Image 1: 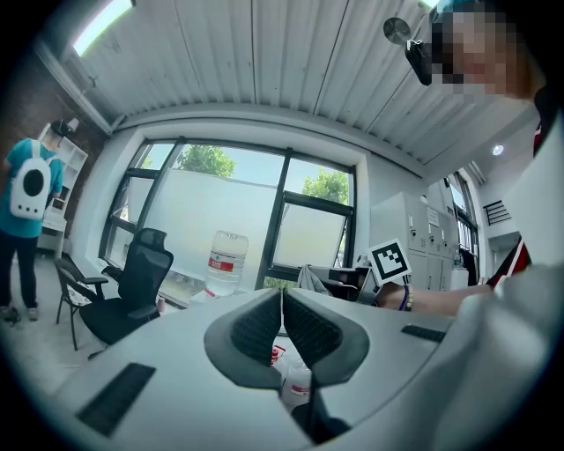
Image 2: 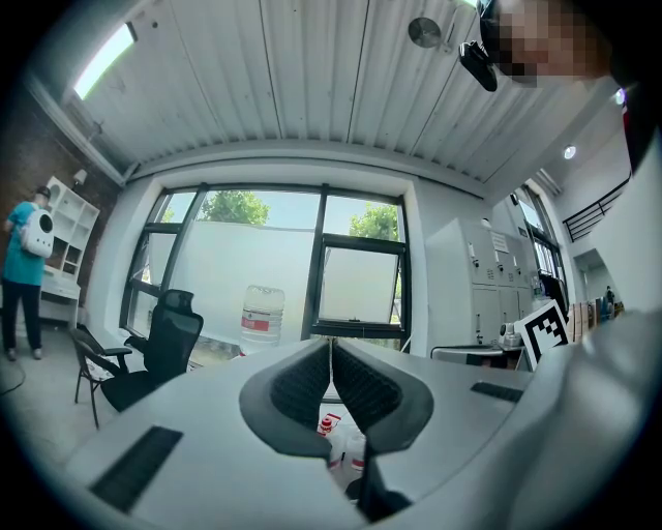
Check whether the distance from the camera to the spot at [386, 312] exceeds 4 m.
no

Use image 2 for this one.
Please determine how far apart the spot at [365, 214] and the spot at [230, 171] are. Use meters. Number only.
1.79

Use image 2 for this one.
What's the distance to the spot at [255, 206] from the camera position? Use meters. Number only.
1.80

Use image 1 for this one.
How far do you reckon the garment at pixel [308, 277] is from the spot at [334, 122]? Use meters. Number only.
1.97

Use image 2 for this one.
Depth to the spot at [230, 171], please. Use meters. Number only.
1.62

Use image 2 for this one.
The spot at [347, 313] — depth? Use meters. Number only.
1.58

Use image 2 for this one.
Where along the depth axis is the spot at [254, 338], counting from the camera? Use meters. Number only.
0.79

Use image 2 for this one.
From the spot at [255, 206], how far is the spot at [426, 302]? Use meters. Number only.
2.14

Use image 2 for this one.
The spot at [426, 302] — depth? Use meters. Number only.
1.19

